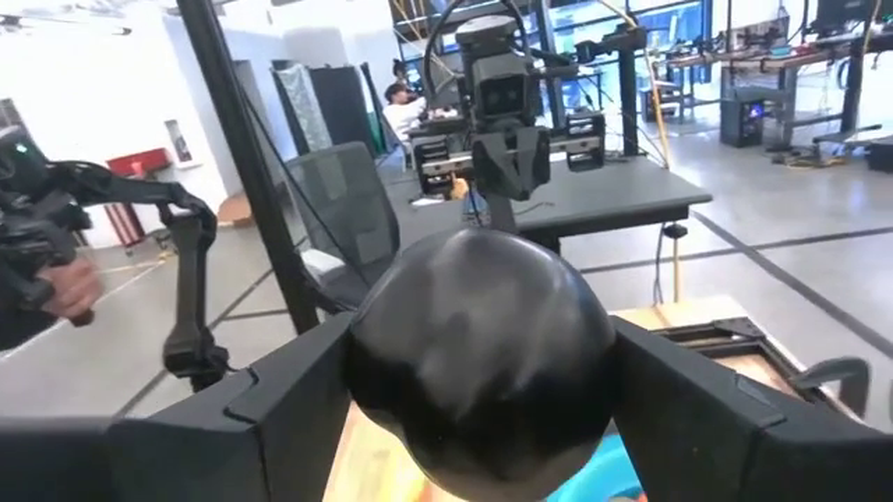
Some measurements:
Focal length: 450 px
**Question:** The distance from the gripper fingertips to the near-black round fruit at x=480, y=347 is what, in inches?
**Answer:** 1.2in

